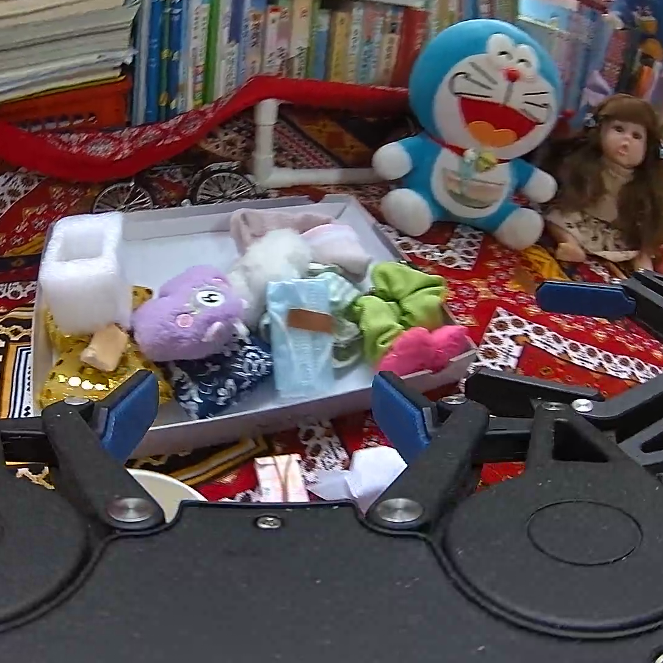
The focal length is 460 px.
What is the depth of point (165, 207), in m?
0.453
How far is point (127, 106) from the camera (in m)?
0.442
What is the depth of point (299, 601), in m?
0.043
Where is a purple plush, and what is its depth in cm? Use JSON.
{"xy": [189, 320], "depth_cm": 26.5}
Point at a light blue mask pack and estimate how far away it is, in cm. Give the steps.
Pixel: (302, 335)
Endpoints: (269, 342), (333, 336)
Apparent size = sqrt((333 - 269)^2 + (342 - 336)^2) = 64 px
Real size ≈ 4.2 cm
Depth = focal length * real size / apparent size = 460 * 4.2 / 64 = 30.2 cm
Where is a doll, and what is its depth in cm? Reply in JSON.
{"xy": [619, 176], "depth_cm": 45.4}
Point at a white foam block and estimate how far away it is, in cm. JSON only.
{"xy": [82, 274], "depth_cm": 24.8}
